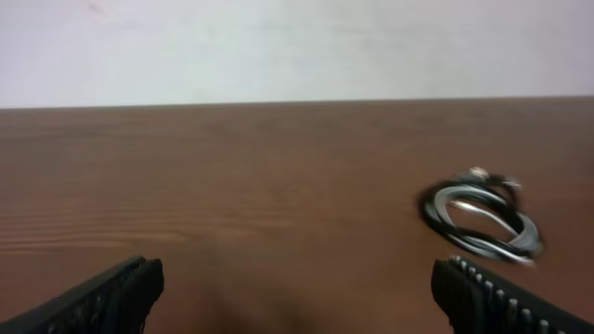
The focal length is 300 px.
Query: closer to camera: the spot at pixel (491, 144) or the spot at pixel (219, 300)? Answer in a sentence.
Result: Weighing the spot at pixel (491, 144) against the spot at pixel (219, 300) for camera distance, the nearer is the spot at pixel (219, 300).
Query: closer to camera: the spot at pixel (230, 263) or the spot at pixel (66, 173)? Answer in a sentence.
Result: Weighing the spot at pixel (230, 263) against the spot at pixel (66, 173) for camera distance, the nearer is the spot at pixel (230, 263).
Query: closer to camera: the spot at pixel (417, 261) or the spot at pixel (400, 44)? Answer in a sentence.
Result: Weighing the spot at pixel (417, 261) against the spot at pixel (400, 44) for camera distance, the nearer is the spot at pixel (417, 261).
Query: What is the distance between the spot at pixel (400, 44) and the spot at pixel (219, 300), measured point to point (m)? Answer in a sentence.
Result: From the spot at pixel (400, 44) to the spot at pixel (219, 300) it is 0.556 m.
